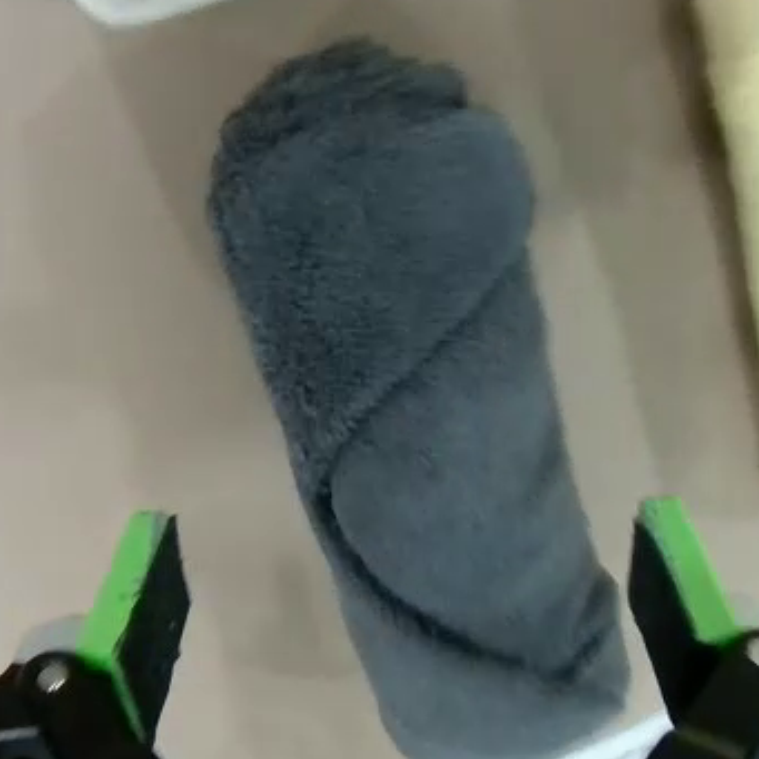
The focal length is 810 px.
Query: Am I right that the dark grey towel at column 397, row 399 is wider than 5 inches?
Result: No.
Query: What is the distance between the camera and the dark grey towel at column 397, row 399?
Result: About 6.9 inches.
